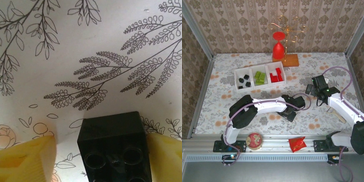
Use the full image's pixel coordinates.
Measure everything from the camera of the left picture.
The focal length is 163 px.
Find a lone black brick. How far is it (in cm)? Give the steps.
Location: (111, 147)
Edges: (81, 155), (147, 146)
Apparent span = √((147 − 81)² + (155 − 146)²) = 67 px
True span ≈ 3.1 cm
Depth = focal length × true span ÷ apparent span = 163 × 3.1 ÷ 67 = 7.5 cm
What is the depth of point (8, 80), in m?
0.087
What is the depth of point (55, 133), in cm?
9.6
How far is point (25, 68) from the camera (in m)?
0.085
